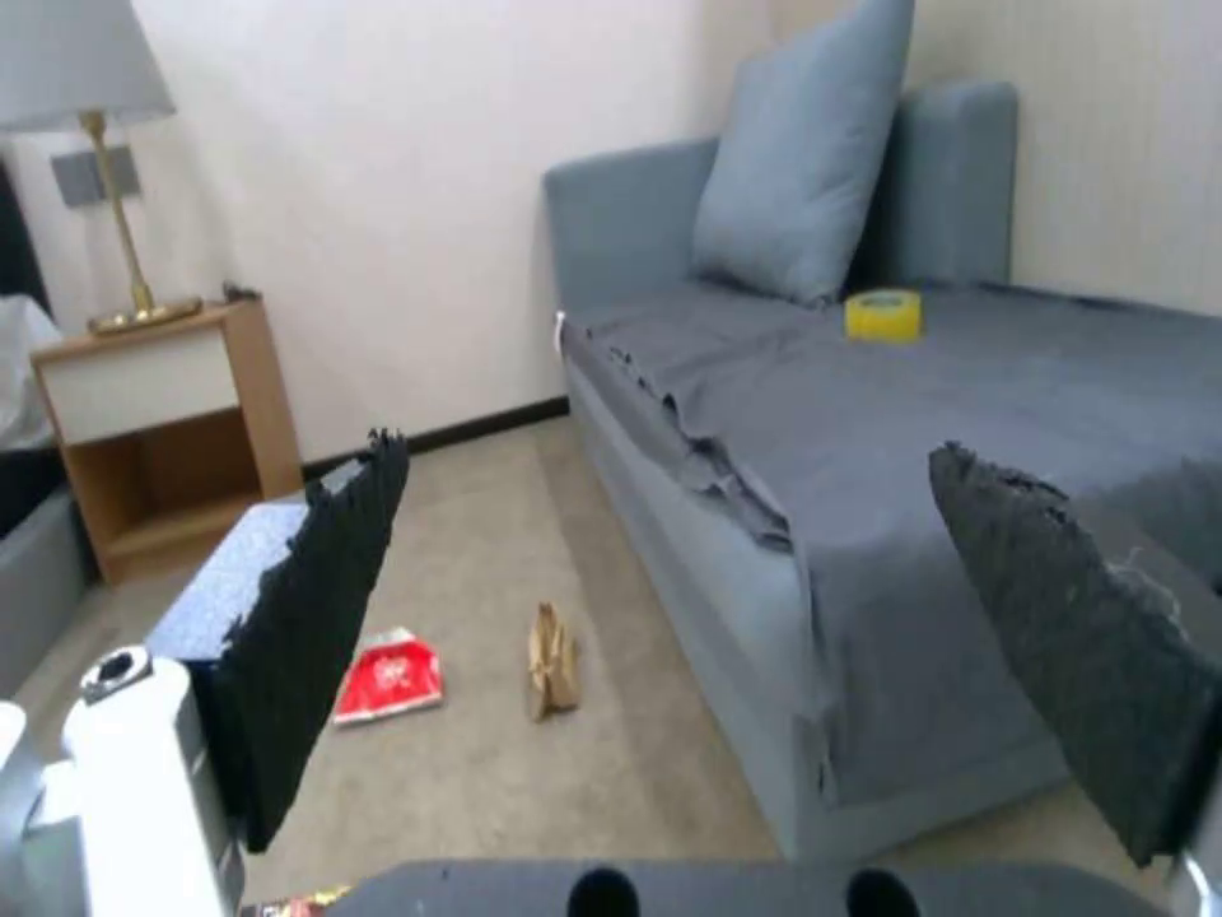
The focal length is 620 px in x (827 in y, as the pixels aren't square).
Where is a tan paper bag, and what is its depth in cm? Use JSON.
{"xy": [554, 647], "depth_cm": 98.2}
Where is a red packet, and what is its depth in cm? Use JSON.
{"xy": [396, 670], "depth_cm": 99.0}
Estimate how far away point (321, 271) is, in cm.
176.9
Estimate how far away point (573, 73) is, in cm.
180.2
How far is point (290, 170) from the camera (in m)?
1.700
